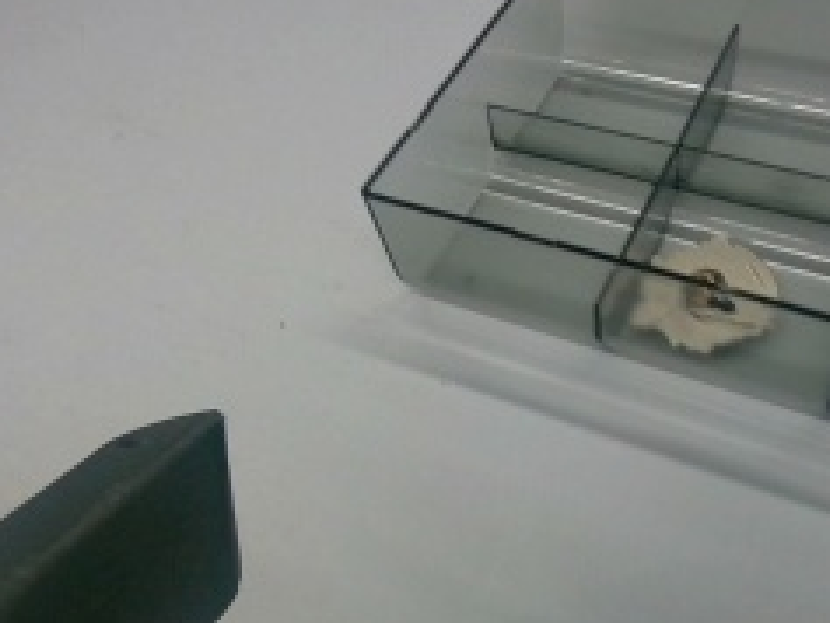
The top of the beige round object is 4.0 centimetres above the table.
